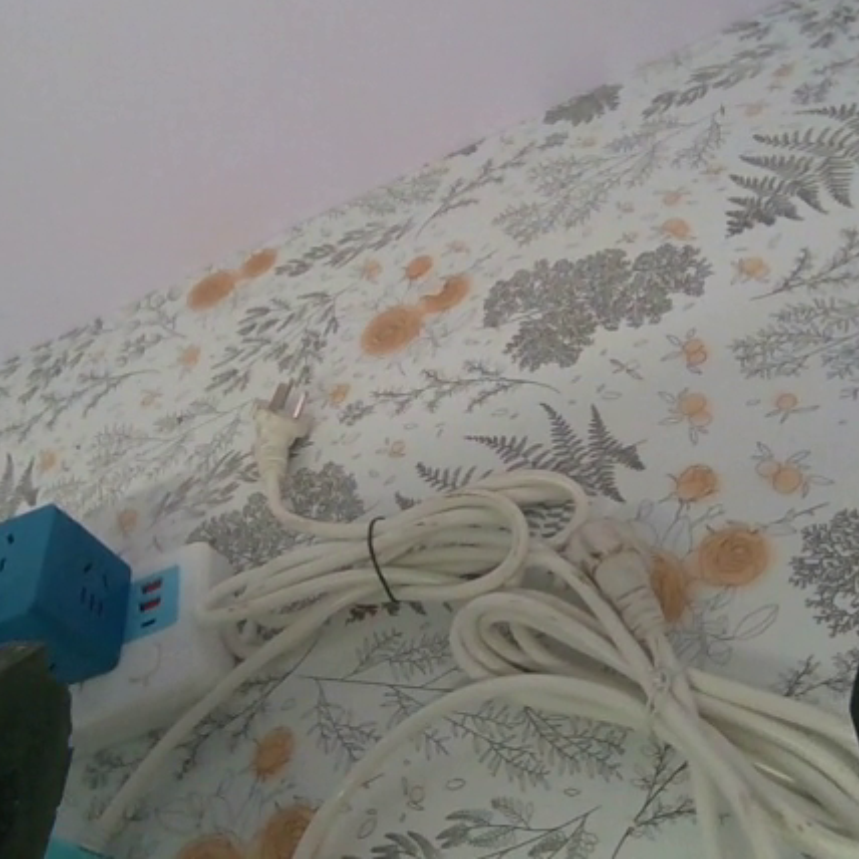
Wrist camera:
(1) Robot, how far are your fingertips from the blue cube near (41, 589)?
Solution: 32.8 centimetres
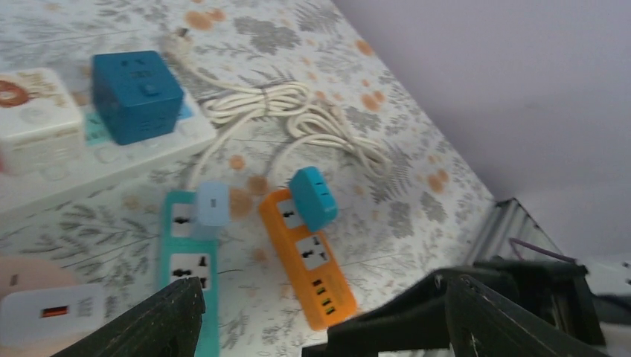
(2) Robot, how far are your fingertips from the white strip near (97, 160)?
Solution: 28.6 centimetres
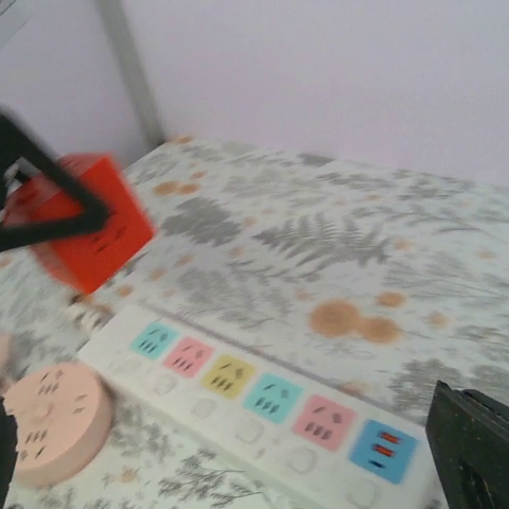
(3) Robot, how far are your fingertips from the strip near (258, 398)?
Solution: 25.6 centimetres
